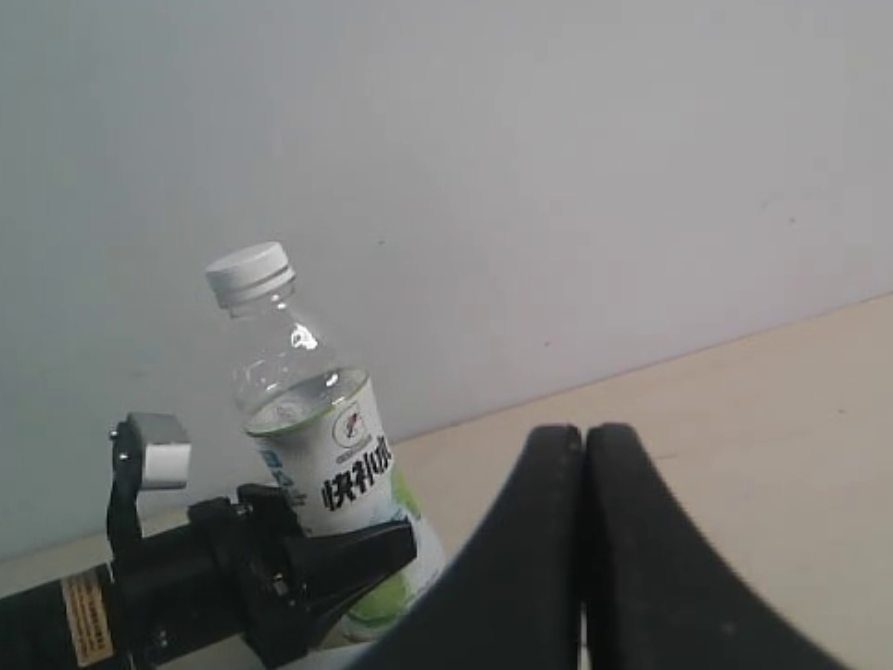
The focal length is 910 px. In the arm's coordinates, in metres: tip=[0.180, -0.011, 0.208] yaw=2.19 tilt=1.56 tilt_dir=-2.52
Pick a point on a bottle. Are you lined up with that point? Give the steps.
Bottle: at (321, 451)
Where the gripper would land if lowered vertically: below the image
Error right in the image ≈ -0.184 m
Error up in the image ≈ 0.297 m
Image right, in the arm's axes = (cos(yaw), sin(yaw)) = (cos(2.19), sin(2.19)) = (-0.580, 0.814)
Image up, in the arm's axes = (-sin(yaw), cos(yaw)) = (-0.814, -0.580)
Move = error right · image right + error up · image up = -0.184 · (-0.580, 0.814) + 0.297 · (-0.814, -0.580) = (-0.135, -0.322) m
Goal = tip + move = (0.180, -0.011) + (-0.135, -0.322) = (0.045, -0.333) m
Distance to move = √((-0.135)² + (-0.322)²) = 0.349 m
Lined up (within 0.02 m)? 0.349 ≥ 0.02, so no
